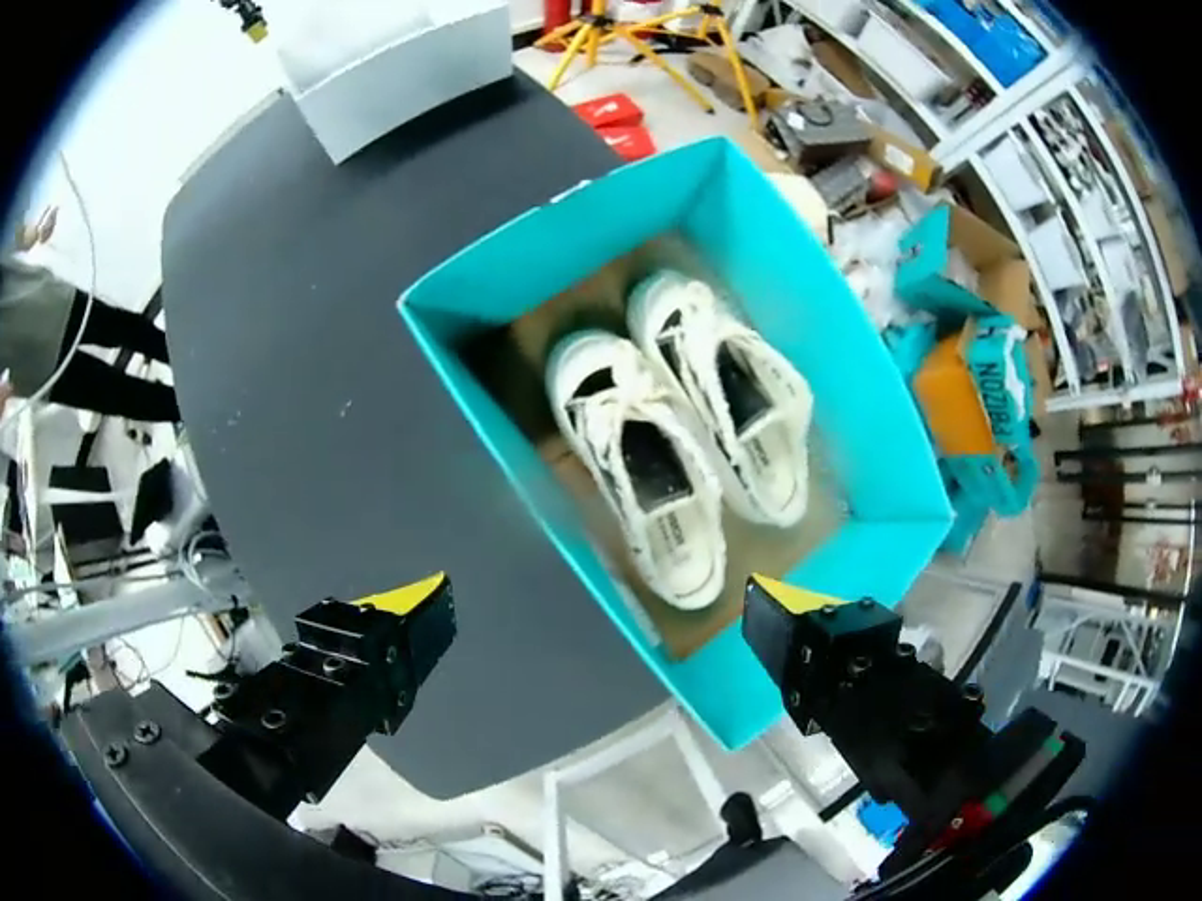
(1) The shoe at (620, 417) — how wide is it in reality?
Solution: 80 mm.
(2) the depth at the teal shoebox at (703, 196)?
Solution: 313 mm.
